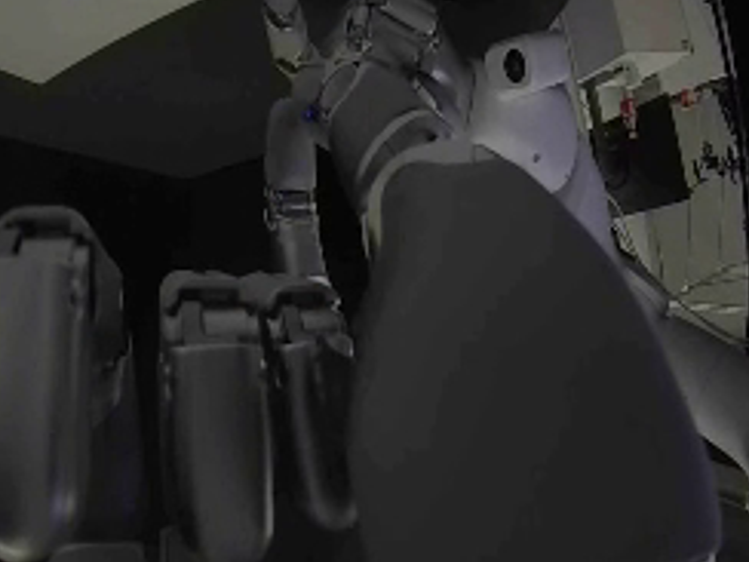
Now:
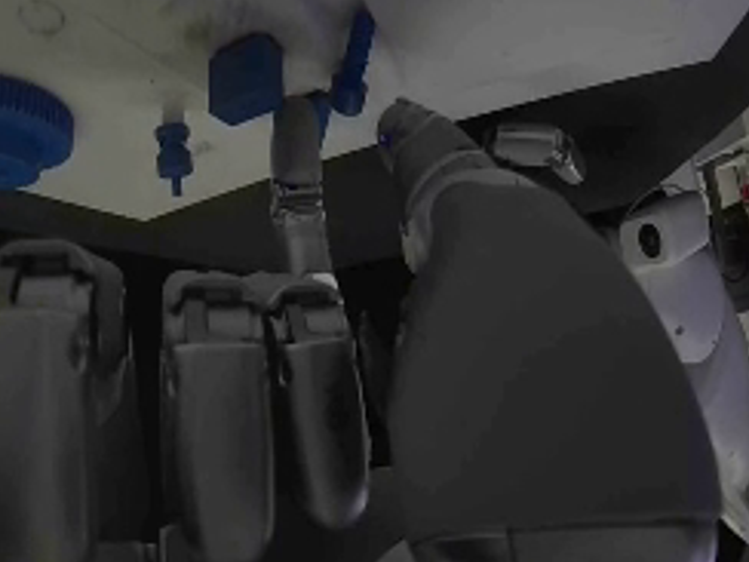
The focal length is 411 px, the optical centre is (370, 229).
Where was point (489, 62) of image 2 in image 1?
out of view
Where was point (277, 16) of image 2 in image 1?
out of view
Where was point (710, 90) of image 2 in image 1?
out of view
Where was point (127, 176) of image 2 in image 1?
[28, 16]
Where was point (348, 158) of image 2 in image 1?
out of view
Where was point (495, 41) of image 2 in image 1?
out of view
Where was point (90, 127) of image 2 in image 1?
out of view
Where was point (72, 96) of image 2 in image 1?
out of view
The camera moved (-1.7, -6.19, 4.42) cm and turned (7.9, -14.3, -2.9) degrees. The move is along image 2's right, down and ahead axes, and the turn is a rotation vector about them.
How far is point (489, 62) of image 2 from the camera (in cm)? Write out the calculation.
Match in image 1: out of view, so can't triangulate
Estimated depth ≈ 15.7 cm
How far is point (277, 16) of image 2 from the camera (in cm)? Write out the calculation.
Match in image 1: out of view, so can't triangulate
Estimated depth ≈ 11.3 cm
